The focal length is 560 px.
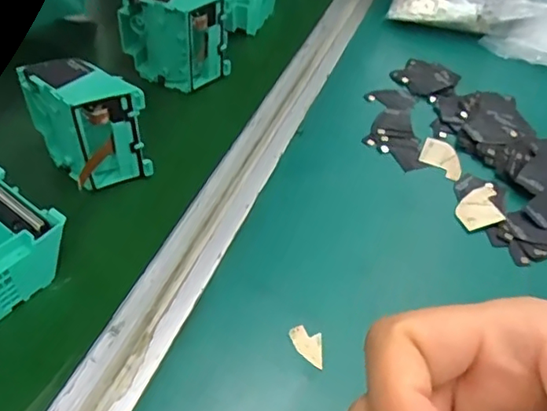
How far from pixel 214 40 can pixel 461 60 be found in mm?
228

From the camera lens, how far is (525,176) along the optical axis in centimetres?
40.0

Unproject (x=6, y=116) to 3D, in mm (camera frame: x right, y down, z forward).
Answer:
(-214, -71, 454)

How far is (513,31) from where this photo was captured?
0.53 metres

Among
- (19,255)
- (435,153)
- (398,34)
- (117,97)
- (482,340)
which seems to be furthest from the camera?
(398,34)

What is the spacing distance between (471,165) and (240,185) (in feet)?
0.57

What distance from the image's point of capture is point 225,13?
0.44 meters

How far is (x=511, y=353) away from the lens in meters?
0.14

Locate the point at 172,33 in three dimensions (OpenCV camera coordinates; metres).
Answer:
(-0.078, -0.133, 0.435)

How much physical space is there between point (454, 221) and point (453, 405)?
0.24 meters

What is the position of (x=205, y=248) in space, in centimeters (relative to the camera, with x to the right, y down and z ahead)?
(-4.3, 2.7, 35.4)

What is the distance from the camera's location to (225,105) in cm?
48.2

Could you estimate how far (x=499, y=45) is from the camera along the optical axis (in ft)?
1.74

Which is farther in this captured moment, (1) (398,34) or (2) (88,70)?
(1) (398,34)

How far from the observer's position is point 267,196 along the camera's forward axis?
0.39m

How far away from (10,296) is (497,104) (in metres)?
0.38

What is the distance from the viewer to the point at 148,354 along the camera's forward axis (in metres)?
0.30

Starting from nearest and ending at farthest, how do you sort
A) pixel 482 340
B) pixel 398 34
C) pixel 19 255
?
pixel 482 340 → pixel 19 255 → pixel 398 34

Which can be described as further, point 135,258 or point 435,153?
point 435,153

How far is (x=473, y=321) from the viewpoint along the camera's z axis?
0.15 meters

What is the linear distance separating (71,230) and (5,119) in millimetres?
155

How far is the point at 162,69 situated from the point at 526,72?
322 mm

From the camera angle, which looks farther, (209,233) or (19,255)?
(209,233)
